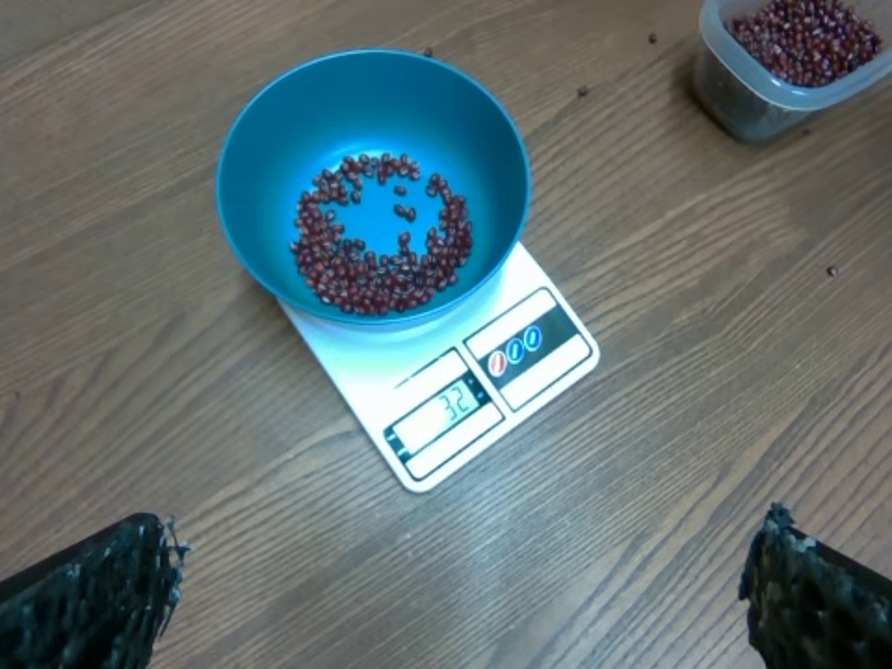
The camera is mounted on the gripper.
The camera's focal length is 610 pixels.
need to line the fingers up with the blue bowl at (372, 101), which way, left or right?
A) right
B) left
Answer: B)
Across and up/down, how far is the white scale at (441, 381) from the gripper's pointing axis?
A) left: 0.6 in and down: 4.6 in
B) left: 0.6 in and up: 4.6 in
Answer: A)
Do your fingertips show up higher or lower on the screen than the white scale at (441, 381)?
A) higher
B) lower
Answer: B)
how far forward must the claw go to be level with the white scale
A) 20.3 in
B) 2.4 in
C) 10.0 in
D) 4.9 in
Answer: C)
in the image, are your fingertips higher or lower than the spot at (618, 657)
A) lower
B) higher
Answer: B)
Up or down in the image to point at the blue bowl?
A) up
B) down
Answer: A)
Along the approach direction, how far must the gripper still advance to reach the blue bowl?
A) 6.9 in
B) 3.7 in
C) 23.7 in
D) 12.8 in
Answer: D)
